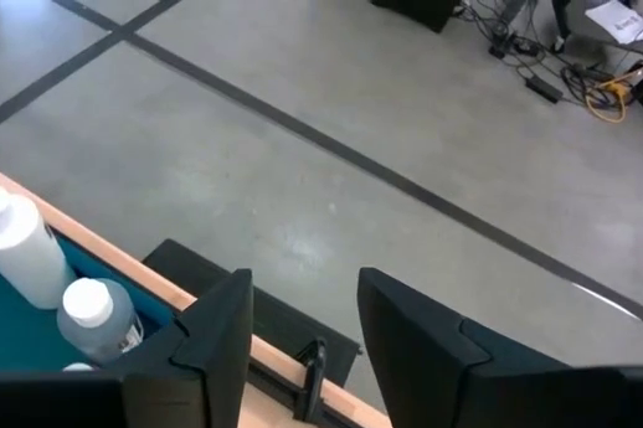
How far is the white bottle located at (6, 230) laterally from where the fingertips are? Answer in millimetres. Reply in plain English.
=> The lateral offset of the white bottle located at (6, 230) from the gripper fingertips is 206 millimetres left.
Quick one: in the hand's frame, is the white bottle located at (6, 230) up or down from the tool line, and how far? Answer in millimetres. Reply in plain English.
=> For the arm to point straight at the white bottle located at (6, 230), its up/down shift in the tool frame is 53 millimetres down.
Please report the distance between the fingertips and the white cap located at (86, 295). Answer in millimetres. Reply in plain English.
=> Measured at the fingertips, my distance to the white cap located at (86, 295) is 201 millimetres.
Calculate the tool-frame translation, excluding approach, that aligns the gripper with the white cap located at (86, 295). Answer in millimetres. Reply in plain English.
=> Aligning the claw with the white cap located at (86, 295) in the gripper frame takes 132 millimetres left and 80 millimetres down.
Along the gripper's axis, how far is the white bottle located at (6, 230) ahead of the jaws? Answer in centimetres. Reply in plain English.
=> Measured along the approach axis, the fingertips are short of the white bottle located at (6, 230) by 17.4 centimetres.
